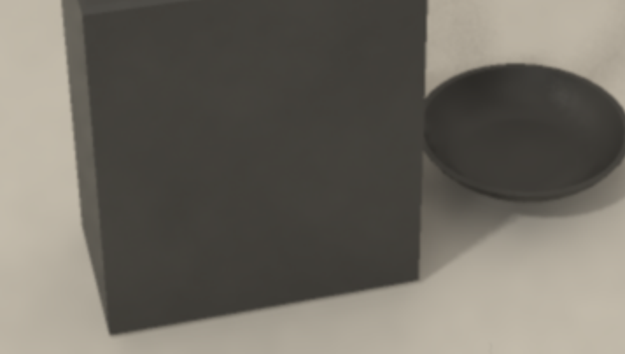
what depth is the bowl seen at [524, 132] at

35.9 inches

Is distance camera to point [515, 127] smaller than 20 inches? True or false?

false

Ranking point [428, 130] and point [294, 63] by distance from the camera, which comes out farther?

point [428, 130]

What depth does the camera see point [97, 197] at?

30.6 inches

